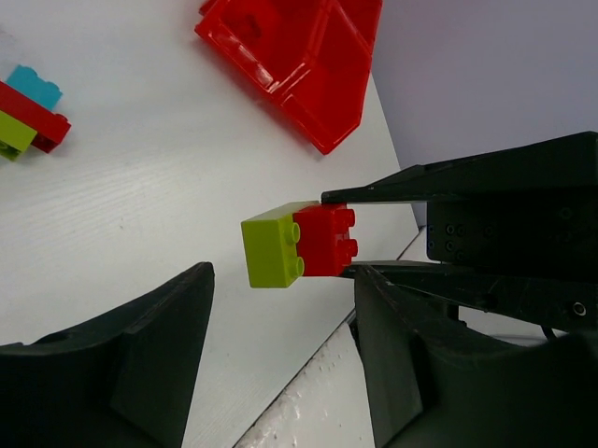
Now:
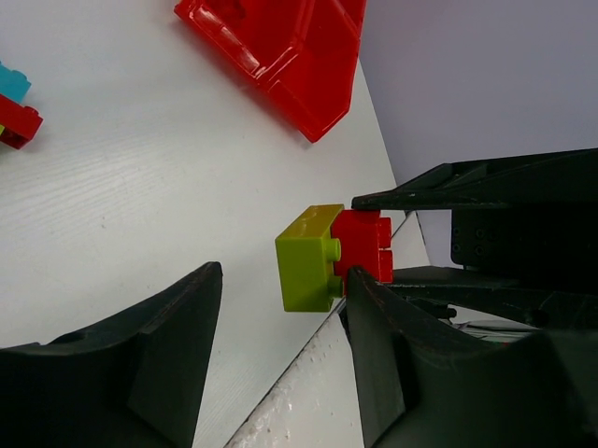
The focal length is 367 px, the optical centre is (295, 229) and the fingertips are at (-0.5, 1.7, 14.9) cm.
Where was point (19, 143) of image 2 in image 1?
[48, 147]
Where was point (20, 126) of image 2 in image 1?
[50, 131]
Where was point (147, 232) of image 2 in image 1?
[162, 234]
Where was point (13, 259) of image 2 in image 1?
[37, 255]
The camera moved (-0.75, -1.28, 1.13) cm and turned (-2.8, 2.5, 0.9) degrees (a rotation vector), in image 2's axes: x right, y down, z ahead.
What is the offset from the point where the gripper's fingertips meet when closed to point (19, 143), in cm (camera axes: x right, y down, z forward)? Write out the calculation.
In image 1: (48, 147)
Lens distortion: small
With the camera's turn undone = (48, 147) rotated by (2.8, -2.5, -0.9) degrees = (19, 129)
Disparity in y = 129 − 143 = -14 px
Pixels from centre = 129 − 229 = -100 px
Depth = (focal length × move down − pixels from centre × move ahead) / disparity = (367 × (-1.28) − (-100) × 1.13) / (-14) = (-469.76 − (-113)) / (-14) = -356.76 / (-14) = 25.5 cm
Right of the camera ≈ -19.5 cm
Down from the camera ≈ -6.1 cm
From the fingertips = (right, down, depth) − fingertips = (-19.5, -6.1, 25.5) − (-0.5, 1.7, 14.9) = (-19.0, -7.8, 10.6) cm
Is that point where the fingertips would close? no
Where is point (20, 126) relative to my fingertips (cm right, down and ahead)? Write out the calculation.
In image 1: (50, 131)
Lens distortion: small
With the camera's turn undone = (50, 131) rotated by (2.8, -2.5, -0.9) degrees = (21, 112)
Disparity in y = 112 − 126 = -14 px
Pixels from centre = 112 − 229 = -117 px
Depth = (focal length × move down − pixels from centre × move ahead) / disparity = (367 × (-1.28) − (-117) × 1.13) / (-14) = (-469.76 − (-132.21)) / (-14) = -337.55 / (-14) = 24.1 cm
Right of the camera ≈ -18.4 cm
Down from the camera ≈ -6.9 cm
From the fingertips = (right, down, depth) − fingertips = (-18.4, -6.9, 24.1) − (-0.5, 1.7, 14.9) = (-17.9, -8.6, 9.2) cm
Is that point where the fingertips would close? no
